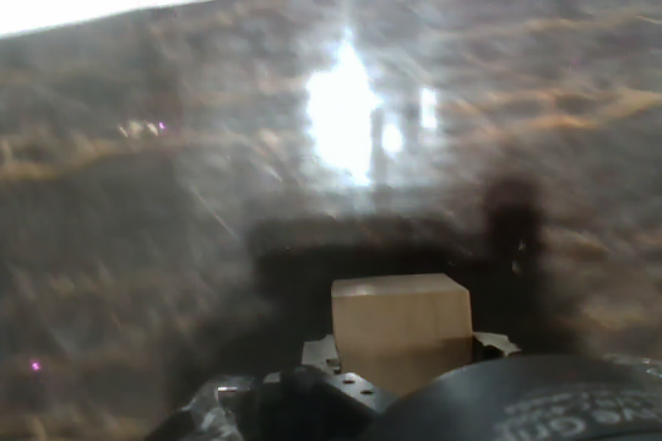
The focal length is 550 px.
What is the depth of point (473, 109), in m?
0.26
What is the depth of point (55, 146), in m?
0.27
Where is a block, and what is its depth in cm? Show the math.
Location: (401, 314)
Edges: (336, 340), (471, 329)
Size in pixels = √((471 - 336)² + (340 - 329)²) = 135 px
Physical size ≈ 4.4 cm
Distance = focal length × physical size / size in pixels = 550 × 4.4 / 135 = 17.9 cm
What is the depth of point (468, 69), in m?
0.26
